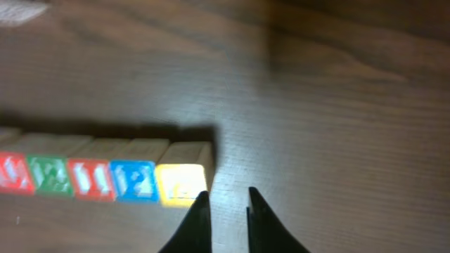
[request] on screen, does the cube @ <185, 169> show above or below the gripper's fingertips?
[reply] The cube @ <185, 169> appears above the gripper's fingertips in the image.
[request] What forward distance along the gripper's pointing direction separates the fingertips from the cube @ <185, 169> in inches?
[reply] Roughly 1.6 inches ahead of the tips.
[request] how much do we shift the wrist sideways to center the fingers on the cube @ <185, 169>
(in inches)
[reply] For the cube @ <185, 169>: 0.9 inches to the left.
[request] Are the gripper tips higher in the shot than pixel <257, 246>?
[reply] Yes.
